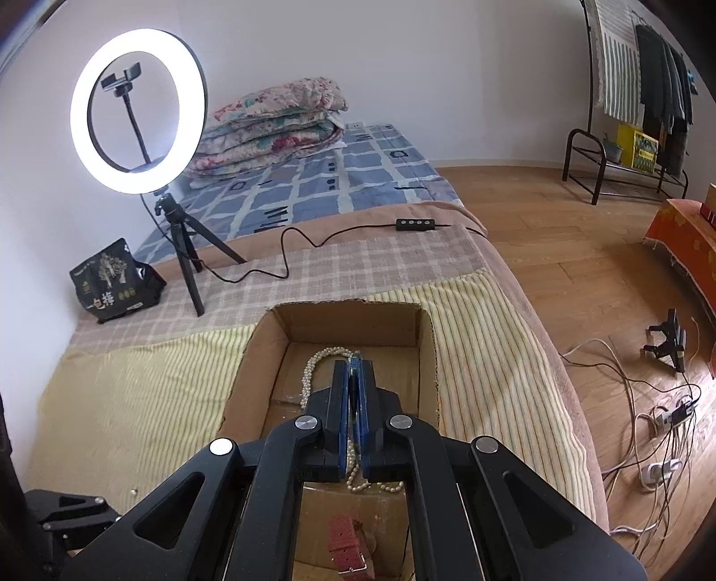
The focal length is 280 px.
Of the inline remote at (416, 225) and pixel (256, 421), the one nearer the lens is pixel (256, 421).
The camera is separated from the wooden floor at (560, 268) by 767 millimetres.
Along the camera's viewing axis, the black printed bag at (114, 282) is 404 millimetres out.
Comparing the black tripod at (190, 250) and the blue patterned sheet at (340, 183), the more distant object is the blue patterned sheet.
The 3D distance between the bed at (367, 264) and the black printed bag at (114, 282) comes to 505 millimetres.
